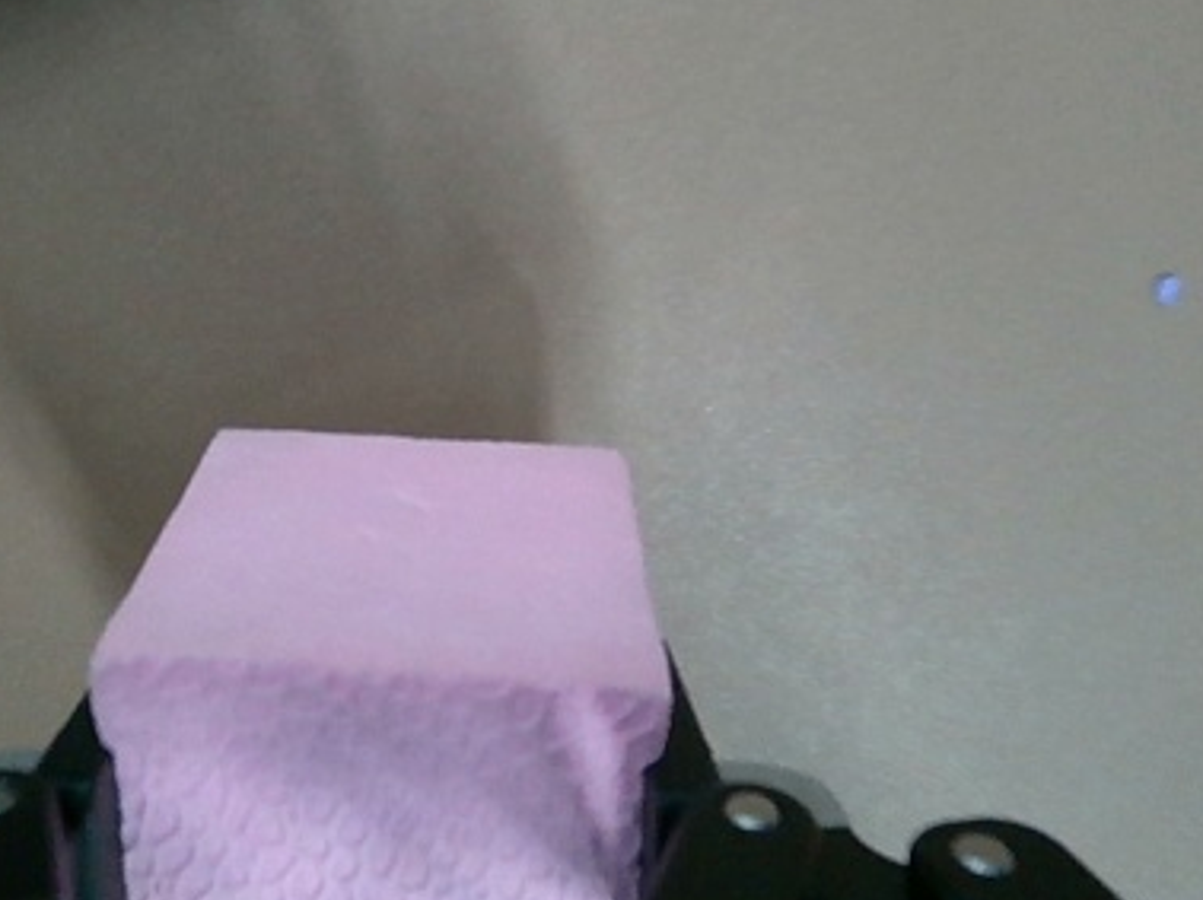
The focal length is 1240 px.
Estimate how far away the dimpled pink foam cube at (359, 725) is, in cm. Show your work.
True size ≈ 5.8 cm
Opposite edges: (100, 725), (666, 725)
Size in the image = 666 - 100 = 566 px
Depth = focal length × true size / size in the image = 1240 × 5.8 / 566 = 12.7 cm
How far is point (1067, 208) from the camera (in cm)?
20.3
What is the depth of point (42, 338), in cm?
20.1
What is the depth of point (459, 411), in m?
0.205
